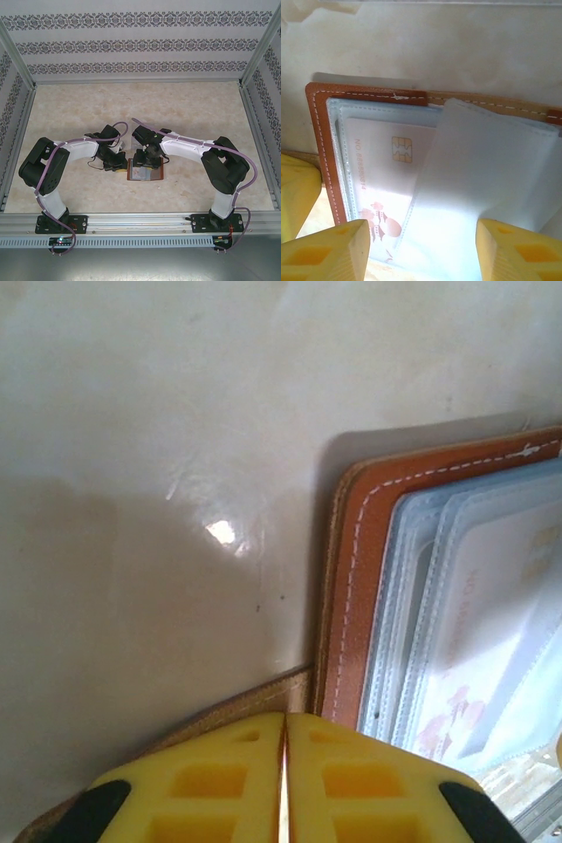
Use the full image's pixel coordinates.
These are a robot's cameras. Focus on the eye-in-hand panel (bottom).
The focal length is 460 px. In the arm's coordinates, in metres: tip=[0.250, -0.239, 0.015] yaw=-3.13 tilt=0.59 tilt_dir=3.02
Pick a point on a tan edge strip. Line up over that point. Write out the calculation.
Tan edge strip: at (207, 720)
Where the gripper would land: (278, 727)
Offset right in the image ≈ -0.016 m
Offset up in the image ≈ 0.012 m
Image right, in the arm's axes = (cos(yaw), sin(yaw)) = (cos(-3.13), sin(-3.13)) = (-1.000, -0.012)
Image up, in the arm's axes = (-sin(yaw), cos(yaw)) = (0.012, -1.000)
Move = offset right × image right + offset up × image up = -0.016 × (-1.000, -0.012) + 0.012 × (0.012, -1.000) = (0.016, -0.012) m
New position = tip + move = (0.250, -0.239) + (0.016, -0.012) = (0.266, -0.251) m
Length of the move = √(0.016² + (-0.012)²) = 0.02000 m
Lined up before the move (within 0.02 m)? 0.02000 ≥ 0.02, so no
